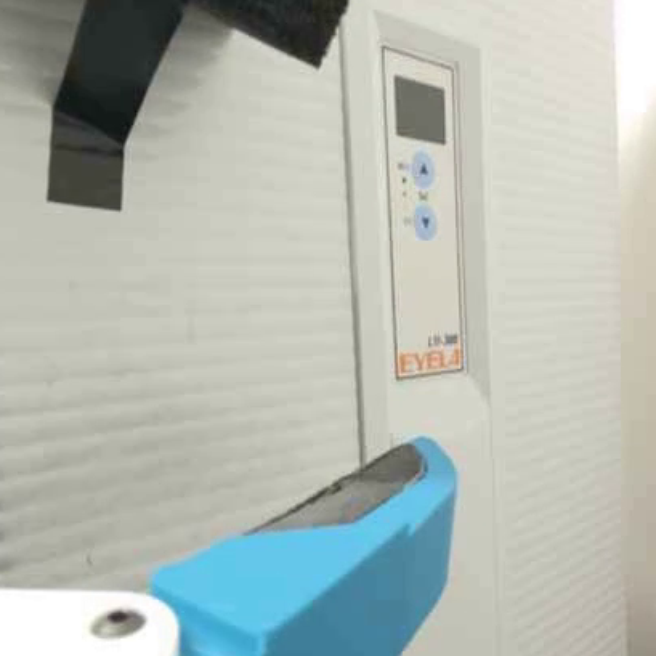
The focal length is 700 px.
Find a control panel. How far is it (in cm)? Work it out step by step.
Location: (429, 289)
Edges: (419, 57), (431, 374)
Size in the image = sqrt((431 - 419)**2 + (374 - 57)**2) = 317 px
Actual size ~ 10.4 cm
Distance from the camera = focal length * actual size / size in the image = 700 * 10.4 / 317 = 23.0 cm
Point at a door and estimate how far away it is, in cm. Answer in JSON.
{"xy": [180, 353], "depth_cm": 18.1}
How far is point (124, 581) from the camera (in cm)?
17.4
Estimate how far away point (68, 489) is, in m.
0.164
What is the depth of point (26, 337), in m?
0.158
